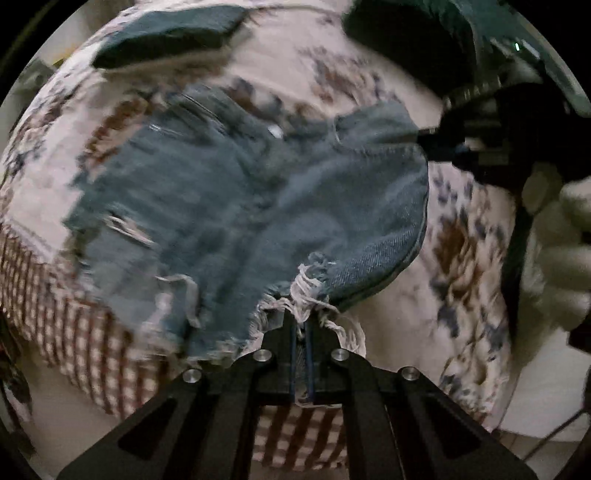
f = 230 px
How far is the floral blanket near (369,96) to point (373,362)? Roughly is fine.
63 centimetres.
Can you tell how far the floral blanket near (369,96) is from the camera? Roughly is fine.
48 centimetres.
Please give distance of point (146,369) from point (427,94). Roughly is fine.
103 centimetres.
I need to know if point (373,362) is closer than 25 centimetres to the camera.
No.
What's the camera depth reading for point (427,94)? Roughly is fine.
54 centimetres.
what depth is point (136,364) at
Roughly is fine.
27 centimetres.
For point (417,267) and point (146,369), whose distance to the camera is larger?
Point (417,267).
